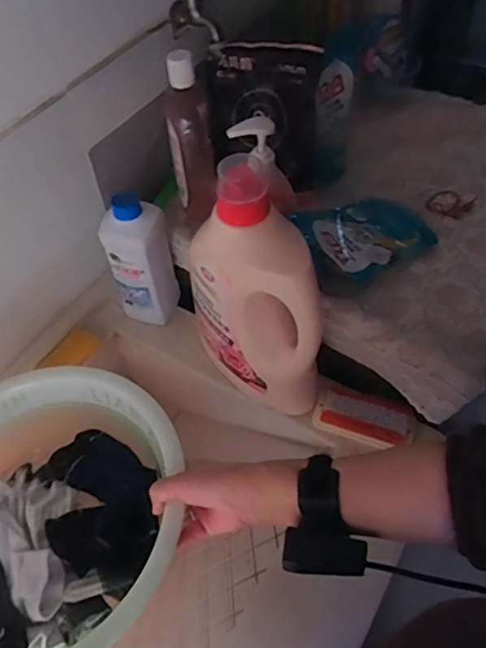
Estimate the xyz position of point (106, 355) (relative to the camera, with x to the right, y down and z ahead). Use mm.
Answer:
(-253, 59, 999)

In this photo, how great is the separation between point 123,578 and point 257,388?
298mm

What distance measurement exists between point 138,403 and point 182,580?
0.888ft

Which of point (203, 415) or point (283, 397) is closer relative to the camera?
point (283, 397)

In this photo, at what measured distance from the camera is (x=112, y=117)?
760mm

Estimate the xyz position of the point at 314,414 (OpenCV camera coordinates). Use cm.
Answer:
(10.1, 12.8, 78.5)

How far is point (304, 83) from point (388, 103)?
0.281m

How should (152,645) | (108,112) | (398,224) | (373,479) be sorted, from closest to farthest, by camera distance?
(373,479)
(152,645)
(108,112)
(398,224)

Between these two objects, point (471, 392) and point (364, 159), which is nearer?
point (471, 392)

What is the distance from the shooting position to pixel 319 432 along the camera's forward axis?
2.559ft

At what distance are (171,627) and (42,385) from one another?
0.345 meters

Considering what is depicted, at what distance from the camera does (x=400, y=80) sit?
1014 millimetres

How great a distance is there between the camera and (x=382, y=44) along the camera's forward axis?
963 mm

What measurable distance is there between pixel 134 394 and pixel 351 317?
1.017ft

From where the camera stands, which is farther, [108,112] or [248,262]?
[108,112]

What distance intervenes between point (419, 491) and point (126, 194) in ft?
1.724

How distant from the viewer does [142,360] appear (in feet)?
3.215

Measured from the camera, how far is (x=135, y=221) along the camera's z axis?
29.77 inches

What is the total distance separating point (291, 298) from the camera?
622 millimetres

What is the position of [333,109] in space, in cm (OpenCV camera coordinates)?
(14.1, -33.7, 86.1)

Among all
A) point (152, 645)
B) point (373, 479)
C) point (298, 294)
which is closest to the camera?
point (373, 479)

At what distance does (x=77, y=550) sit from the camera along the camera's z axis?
1.871ft

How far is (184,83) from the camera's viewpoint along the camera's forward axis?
725 millimetres
